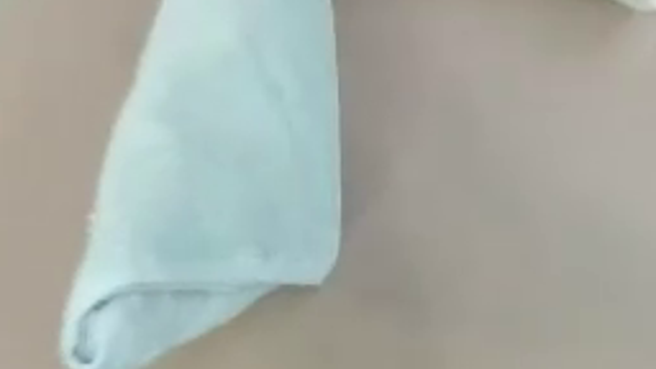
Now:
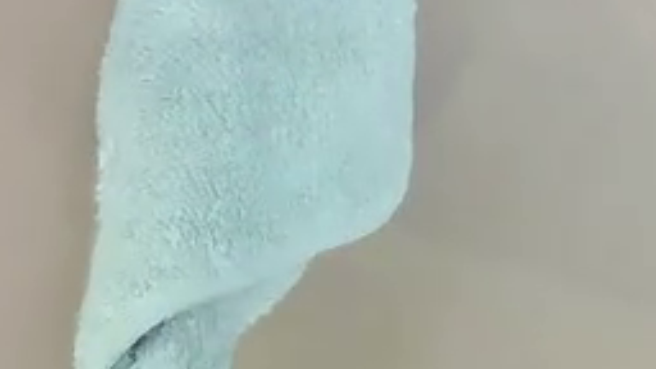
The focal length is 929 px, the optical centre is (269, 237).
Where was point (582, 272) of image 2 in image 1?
[495, 324]
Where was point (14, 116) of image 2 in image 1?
[73, 224]
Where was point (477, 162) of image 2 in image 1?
[406, 243]
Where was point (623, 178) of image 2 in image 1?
[520, 248]
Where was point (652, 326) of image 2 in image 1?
[557, 364]
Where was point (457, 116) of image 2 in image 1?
[389, 209]
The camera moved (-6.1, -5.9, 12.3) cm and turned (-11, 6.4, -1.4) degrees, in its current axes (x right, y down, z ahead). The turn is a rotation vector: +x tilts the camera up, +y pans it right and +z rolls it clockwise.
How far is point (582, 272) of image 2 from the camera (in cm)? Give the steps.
In image 1: (495, 324)
Lens distortion: too large to triangulate
Estimated depth ≈ 35.5 cm
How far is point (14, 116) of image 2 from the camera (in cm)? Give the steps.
In image 1: (73, 224)
Lens distortion: too large to triangulate
Estimated depth ≈ 36.3 cm
